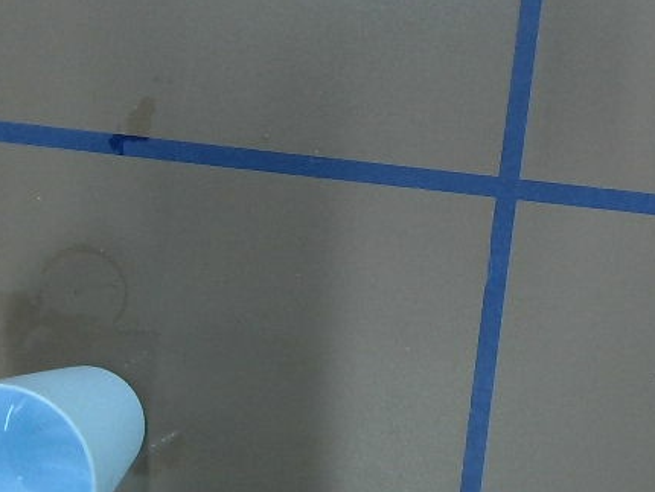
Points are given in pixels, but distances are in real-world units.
* **d(pixel (x=611, y=367), pixel (x=107, y=364)):** 246 millimeters
* **pixel (x=611, y=367) depth value:** 330 millimeters
* **camera-to-pixel (x=434, y=197) distance:** 334 millimeters
* **pixel (x=159, y=156) z-depth:** 345 millimeters
* **camera range to pixel (x=398, y=86):** 333 millimeters
* **pixel (x=107, y=364) camera distance:** 353 millimeters
* **depth reading for pixel (x=543, y=364):** 333 millimeters
* **pixel (x=270, y=466) z distance from camera:** 348 millimeters
